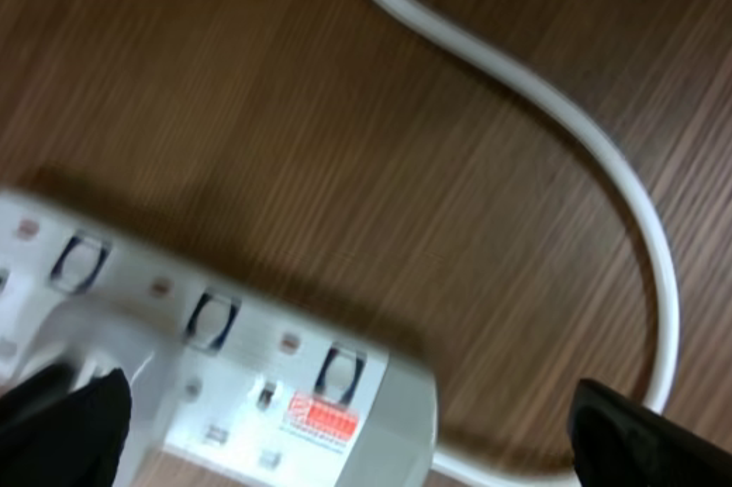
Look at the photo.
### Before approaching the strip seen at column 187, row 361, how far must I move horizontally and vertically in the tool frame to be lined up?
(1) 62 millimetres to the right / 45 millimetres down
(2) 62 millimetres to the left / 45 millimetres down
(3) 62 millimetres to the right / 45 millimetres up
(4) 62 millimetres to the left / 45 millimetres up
2

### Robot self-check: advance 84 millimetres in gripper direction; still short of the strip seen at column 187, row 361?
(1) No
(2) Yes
1

